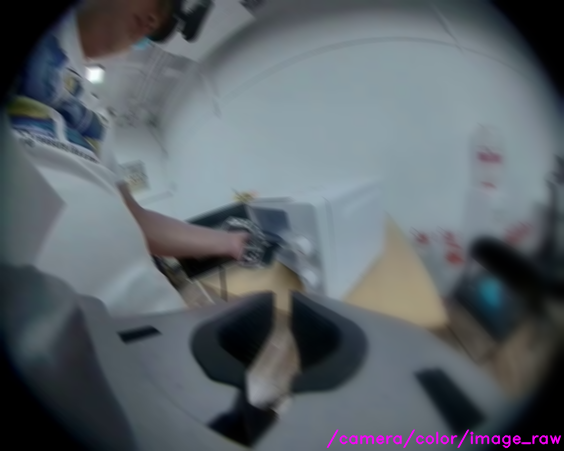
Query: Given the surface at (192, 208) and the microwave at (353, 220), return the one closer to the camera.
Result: the microwave at (353, 220)
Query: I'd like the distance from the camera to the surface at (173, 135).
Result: 167.5 cm
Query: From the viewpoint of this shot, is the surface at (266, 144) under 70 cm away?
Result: no
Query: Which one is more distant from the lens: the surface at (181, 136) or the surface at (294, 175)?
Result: the surface at (181, 136)
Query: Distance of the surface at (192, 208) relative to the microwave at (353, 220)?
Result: 243.0 cm
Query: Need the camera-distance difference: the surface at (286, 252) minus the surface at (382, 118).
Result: -24.3 cm
